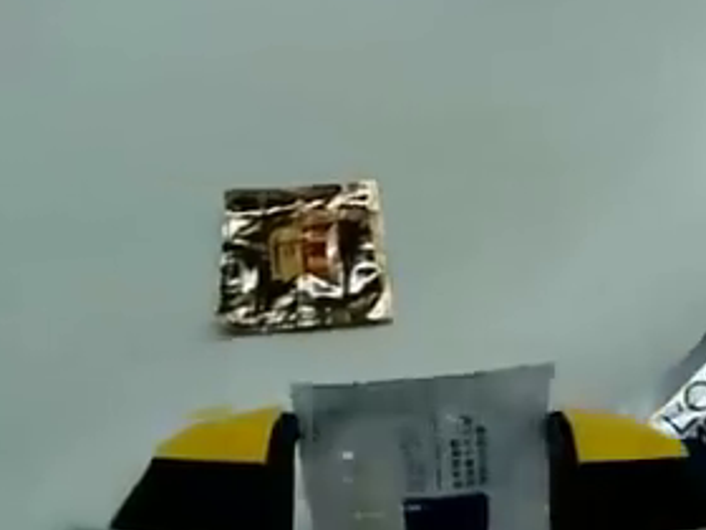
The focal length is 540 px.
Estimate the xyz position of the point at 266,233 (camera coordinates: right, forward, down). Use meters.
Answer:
(-0.035, 0.209, -0.012)

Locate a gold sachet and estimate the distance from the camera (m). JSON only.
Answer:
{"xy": [306, 256], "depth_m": 0.201}

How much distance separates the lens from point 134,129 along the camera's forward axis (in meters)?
0.258

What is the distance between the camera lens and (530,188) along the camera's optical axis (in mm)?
210

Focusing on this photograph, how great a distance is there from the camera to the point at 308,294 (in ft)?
0.632

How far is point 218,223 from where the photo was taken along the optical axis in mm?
217

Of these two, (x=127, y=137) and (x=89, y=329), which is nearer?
(x=89, y=329)

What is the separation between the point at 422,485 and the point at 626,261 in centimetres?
12.6

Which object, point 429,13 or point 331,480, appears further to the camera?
point 429,13

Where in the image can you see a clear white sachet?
(424, 480)

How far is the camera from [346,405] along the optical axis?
0.391 feet

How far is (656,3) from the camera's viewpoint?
0.288m

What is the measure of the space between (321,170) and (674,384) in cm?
16.5

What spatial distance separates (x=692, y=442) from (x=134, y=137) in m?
0.278

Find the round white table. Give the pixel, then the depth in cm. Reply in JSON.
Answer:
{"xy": [545, 51], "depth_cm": 26.3}

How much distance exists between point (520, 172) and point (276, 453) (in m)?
0.165

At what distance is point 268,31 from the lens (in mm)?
299

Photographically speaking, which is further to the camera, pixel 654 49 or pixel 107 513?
pixel 654 49

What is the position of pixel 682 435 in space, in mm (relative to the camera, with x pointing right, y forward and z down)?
(103, 142, 60)

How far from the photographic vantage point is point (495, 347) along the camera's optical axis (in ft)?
0.570
